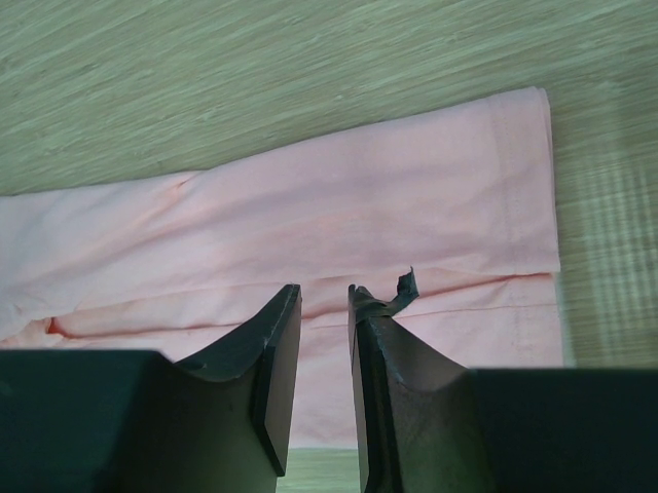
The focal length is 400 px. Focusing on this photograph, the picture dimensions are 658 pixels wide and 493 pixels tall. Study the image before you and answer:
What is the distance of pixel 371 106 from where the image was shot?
26.0cm

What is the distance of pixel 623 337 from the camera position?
237 mm

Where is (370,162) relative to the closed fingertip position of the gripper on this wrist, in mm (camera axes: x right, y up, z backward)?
(29, 72, -114)

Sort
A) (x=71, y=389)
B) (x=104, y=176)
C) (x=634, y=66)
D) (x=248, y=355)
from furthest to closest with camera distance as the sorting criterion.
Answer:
(x=104, y=176)
(x=634, y=66)
(x=248, y=355)
(x=71, y=389)

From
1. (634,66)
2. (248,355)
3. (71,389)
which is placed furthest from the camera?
(634,66)

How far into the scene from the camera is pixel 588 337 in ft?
0.797

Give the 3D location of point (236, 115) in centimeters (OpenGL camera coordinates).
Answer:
(-6.7, 9.4, -28.8)

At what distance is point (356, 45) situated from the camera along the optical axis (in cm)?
25.7

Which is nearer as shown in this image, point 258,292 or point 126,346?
point 258,292

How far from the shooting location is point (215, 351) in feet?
0.273

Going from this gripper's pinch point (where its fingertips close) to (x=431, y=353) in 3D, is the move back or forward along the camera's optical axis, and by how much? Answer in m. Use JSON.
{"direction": "back", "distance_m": 0.063}

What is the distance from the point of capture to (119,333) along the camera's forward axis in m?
0.350

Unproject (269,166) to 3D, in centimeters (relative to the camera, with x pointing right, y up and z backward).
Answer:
(-4.3, 5.6, -28.4)

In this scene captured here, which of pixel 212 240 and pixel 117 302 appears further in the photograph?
pixel 117 302

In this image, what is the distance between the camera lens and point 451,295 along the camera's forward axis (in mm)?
261

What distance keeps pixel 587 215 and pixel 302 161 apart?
0.588 ft

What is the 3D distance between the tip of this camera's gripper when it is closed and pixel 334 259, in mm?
132

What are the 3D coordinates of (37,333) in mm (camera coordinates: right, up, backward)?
(-280, -83, -380)

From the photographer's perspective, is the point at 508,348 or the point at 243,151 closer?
the point at 508,348

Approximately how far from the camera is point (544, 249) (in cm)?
23.3

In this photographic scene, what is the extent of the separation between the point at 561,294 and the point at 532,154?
0.088m

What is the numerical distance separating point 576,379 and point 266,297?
0.917ft

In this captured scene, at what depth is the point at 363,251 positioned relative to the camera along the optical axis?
0.899ft

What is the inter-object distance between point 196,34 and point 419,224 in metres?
0.210

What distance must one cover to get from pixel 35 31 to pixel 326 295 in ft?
1.063

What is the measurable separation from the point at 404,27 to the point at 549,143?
0.366 ft

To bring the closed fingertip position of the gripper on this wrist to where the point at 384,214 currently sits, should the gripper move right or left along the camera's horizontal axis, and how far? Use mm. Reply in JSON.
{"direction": "right", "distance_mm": 38}
